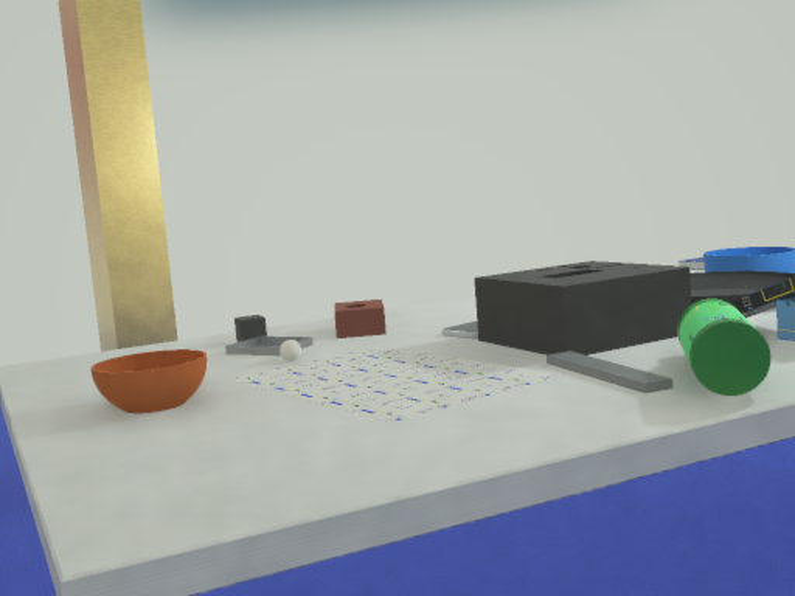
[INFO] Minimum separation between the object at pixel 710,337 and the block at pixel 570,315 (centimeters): 6.9cm
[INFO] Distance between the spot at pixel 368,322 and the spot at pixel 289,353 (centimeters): 17.3cm
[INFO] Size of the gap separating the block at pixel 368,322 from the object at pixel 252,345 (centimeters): 4.5cm
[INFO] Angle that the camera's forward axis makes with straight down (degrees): 83 degrees
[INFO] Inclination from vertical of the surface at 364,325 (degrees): 0 degrees
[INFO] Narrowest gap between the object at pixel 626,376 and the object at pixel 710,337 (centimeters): 1.9cm
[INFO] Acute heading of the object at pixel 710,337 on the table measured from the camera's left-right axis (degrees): 78 degrees
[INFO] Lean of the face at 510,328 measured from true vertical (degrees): 0 degrees
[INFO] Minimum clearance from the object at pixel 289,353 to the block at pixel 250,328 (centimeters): 13.0cm
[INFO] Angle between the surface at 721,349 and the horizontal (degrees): 90 degrees
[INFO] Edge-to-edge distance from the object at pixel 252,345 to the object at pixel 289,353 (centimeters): 1.6cm
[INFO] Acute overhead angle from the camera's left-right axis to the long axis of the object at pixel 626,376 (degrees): 69 degrees
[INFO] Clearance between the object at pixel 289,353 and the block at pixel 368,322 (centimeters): 11.6cm
